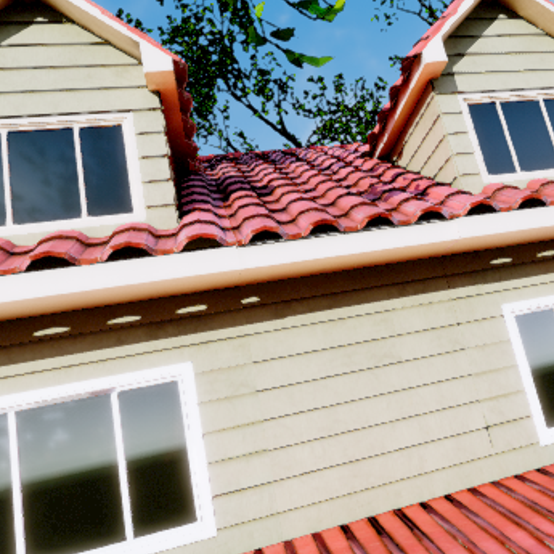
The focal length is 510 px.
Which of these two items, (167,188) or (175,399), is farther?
(167,188)

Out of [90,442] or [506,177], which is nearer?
[90,442]

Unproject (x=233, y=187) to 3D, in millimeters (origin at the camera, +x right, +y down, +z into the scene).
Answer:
(-458, -1034, 6127)

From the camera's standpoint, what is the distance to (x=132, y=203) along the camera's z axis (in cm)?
493

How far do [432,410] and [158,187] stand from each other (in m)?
3.25

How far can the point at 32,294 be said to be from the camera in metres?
4.11

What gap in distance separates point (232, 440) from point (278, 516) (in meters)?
0.72

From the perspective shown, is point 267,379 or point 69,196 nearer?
point 267,379

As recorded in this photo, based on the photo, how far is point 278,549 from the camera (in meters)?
4.03

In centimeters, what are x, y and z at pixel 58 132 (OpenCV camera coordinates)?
(-194, -131, 510)

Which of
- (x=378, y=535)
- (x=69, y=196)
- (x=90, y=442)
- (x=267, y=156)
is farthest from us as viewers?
(x=267, y=156)

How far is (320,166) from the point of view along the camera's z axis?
301 inches

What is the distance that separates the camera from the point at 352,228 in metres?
4.45

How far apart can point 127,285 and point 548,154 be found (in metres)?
4.66

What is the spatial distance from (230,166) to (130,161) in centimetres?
263

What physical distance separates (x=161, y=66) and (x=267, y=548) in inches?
169

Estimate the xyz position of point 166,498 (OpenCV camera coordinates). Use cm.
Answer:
(-85, 177, 426)

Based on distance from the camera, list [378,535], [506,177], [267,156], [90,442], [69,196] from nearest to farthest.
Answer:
[378,535] < [90,442] < [69,196] < [506,177] < [267,156]

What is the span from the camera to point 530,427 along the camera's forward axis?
4.55 meters

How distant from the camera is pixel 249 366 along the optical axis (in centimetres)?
455

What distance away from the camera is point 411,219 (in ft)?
14.8

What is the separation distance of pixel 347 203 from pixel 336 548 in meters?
3.02

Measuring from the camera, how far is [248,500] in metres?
4.24
